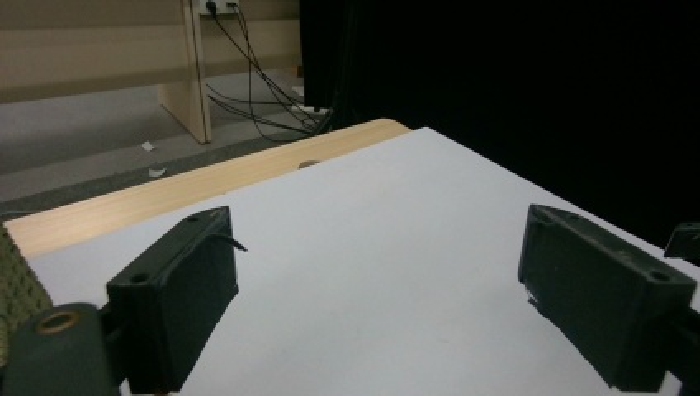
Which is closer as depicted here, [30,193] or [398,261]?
[398,261]

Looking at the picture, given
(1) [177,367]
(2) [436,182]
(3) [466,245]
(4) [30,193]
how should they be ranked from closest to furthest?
1. (1) [177,367]
2. (3) [466,245]
3. (2) [436,182]
4. (4) [30,193]

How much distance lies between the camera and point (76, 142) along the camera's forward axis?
1825mm

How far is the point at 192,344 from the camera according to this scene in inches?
2.93

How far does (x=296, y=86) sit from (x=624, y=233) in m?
2.522

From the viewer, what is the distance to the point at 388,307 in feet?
1.122

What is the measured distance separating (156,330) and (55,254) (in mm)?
370

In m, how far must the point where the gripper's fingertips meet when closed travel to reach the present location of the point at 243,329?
0.239

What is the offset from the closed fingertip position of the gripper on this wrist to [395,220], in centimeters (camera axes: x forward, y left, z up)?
(33.7, -4.7, -2.0)

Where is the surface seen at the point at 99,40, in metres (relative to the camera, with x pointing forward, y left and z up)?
(1.420, 1.001, 0.632)

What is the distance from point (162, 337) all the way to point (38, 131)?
8.018 ft

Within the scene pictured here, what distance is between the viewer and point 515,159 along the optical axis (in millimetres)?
1102

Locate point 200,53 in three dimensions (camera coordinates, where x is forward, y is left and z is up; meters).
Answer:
(1.686, 0.708, 0.685)

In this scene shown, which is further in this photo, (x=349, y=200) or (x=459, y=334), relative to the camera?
(x=349, y=200)

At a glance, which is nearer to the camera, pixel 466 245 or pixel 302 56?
pixel 466 245

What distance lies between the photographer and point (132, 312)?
6.3cm

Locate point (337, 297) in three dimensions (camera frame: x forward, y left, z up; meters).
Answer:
(0.344, 0.012, -0.095)

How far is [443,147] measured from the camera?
632 millimetres

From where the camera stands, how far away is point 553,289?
3.36 inches

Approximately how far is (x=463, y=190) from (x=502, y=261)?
142 millimetres

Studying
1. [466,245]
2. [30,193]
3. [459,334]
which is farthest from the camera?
[30,193]

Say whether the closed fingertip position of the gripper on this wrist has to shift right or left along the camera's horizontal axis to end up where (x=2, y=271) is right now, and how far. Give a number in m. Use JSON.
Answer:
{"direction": "left", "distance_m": 0.191}

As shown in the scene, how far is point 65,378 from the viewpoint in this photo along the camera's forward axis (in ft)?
0.160

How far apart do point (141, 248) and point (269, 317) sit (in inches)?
6.10

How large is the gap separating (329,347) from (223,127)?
2.032 m

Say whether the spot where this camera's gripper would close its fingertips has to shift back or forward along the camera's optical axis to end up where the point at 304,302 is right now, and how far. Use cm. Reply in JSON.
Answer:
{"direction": "forward", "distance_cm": 22.0}

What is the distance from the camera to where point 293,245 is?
0.392 m
